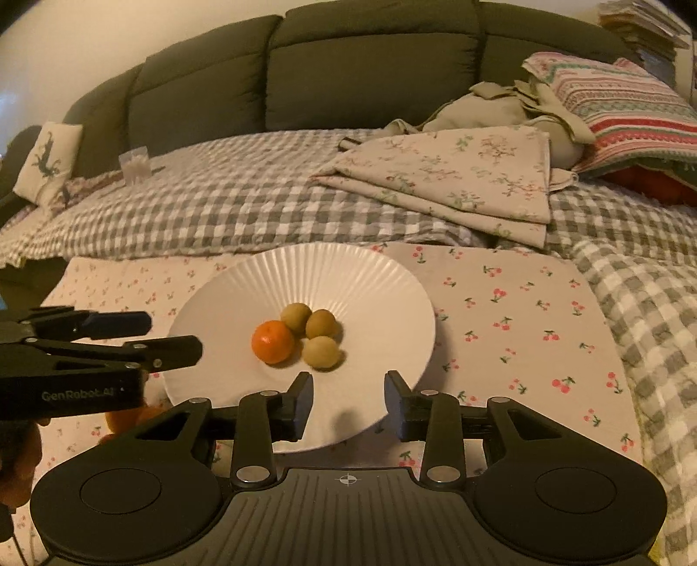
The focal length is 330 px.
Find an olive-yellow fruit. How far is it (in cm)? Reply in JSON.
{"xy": [320, 352], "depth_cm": 23.9}
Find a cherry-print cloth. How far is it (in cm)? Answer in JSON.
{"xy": [521, 329], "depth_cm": 24.2}
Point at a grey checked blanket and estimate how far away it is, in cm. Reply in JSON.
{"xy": [243, 193], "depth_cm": 42.1}
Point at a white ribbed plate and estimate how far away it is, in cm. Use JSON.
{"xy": [383, 309], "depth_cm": 26.4}
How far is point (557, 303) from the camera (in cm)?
24.5
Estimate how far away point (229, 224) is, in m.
0.397
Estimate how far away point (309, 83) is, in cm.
72.3
